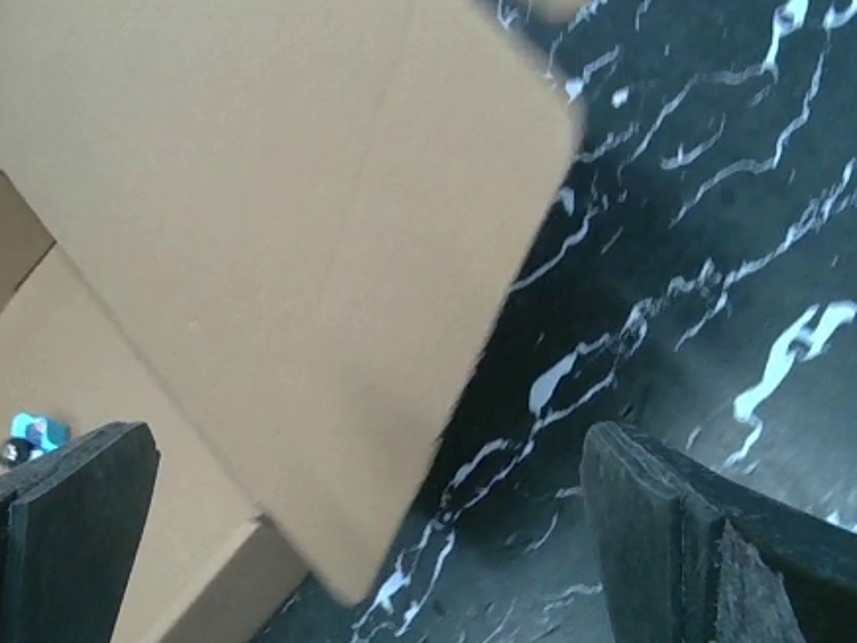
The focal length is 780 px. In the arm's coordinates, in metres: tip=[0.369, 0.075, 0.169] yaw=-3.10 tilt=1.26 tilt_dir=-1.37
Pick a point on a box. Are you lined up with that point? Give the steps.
Box: pixel (287, 156)
Where the gripper would land if it went straight down: (557, 527)
Gap right in the picture ≈ -0.042 m
Gap up in the picture ≈ 0.094 m
Picture right, in the arm's axes = (cos(yaw), sin(yaw)) = (cos(-3.10), sin(-3.10)) = (-0.999, -0.042)
Picture up, in the arm's axes = (-sin(yaw), cos(yaw)) = (0.042, -0.999)
Move = gap right · picture right + gap up · picture up = -0.042 · (-0.999, -0.042) + 0.094 · (0.042, -0.999) = (0.046, -0.092) m
New position = tip + move = (0.369, 0.075) + (0.046, -0.092) = (0.415, -0.017) m
Length of the move = √(0.046² + (-0.092)²) = 0.103 m
Lined up (within 0.02 m)? 0.103 ≥ 0.02, so no
